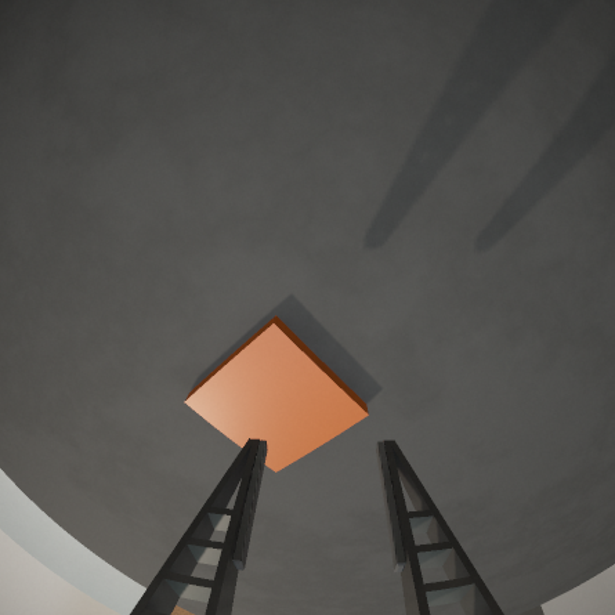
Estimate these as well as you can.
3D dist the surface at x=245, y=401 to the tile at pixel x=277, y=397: 13 mm
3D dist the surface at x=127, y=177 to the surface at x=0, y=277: 95 mm
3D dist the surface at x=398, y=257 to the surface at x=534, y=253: 56 mm
